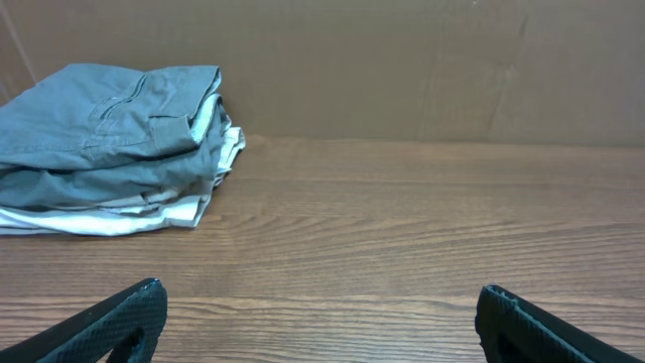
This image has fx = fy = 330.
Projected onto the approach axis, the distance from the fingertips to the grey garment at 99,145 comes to 24.9 cm.
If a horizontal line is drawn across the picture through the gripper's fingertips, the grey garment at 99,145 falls above it.
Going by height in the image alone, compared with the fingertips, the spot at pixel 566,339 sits lower.
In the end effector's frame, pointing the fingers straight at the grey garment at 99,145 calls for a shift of 23.3 cm left and 4.2 cm down.
